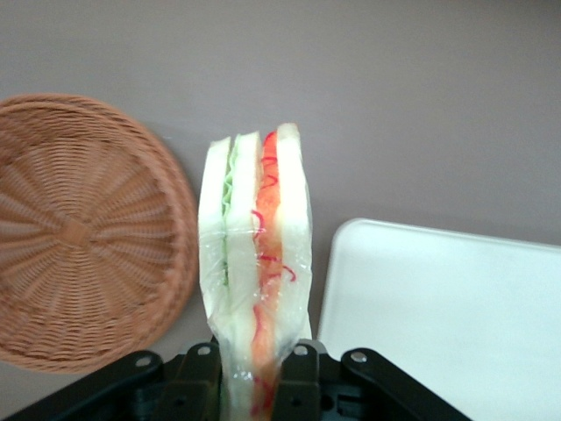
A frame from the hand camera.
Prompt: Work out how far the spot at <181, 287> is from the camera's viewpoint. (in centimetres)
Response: Roughly 35.9 cm from the viewpoint.

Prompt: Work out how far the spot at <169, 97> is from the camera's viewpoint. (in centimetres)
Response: Roughly 39.5 cm from the viewpoint.

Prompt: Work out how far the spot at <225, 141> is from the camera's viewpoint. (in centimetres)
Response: Roughly 17.0 cm from the viewpoint.

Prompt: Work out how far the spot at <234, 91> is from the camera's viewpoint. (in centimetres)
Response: Roughly 39.8 cm from the viewpoint.

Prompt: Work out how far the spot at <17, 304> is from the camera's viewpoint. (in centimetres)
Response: Roughly 39.3 cm from the viewpoint.

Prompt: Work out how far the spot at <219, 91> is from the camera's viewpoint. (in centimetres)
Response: Roughly 39.7 cm from the viewpoint.

